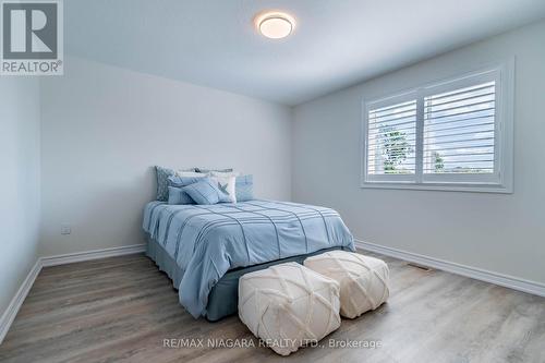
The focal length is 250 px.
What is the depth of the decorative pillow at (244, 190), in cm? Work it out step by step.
Opposite edges: (244, 175), (244, 201)
True size ≈ 35.8 cm
Size in pixels = 201 − 175 = 26 px
Depth = focal length × true size ÷ size in pixels = 250 × 35.8 ÷ 26 = 344.2 cm
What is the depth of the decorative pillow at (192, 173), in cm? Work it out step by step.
Opposite edges: (176, 172), (206, 173)
True size ≈ 39.3 cm
Size in pixels = √((206 − 176)² + (173 − 172)²) = 30 px
Depth = focal length × true size ÷ size in pixels = 250 × 39.3 ÷ 30 = 327.5 cm
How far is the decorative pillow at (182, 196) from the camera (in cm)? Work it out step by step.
Opposite edges: (168, 203), (195, 203)
True size ≈ 31.0 cm
Size in pixels = 195 − 168 = 27 px
Depth = focal length × true size ÷ size in pixels = 250 × 31.0 ÷ 27 = 287.0 cm
